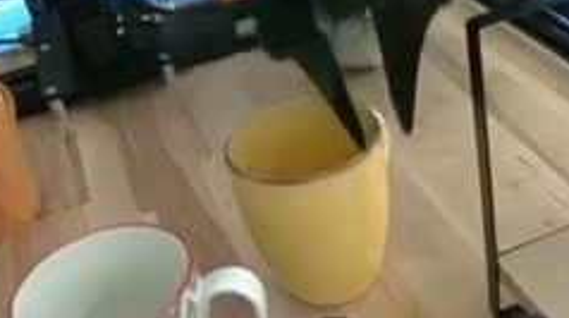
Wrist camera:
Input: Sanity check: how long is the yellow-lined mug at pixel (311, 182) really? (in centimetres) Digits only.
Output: 11.9
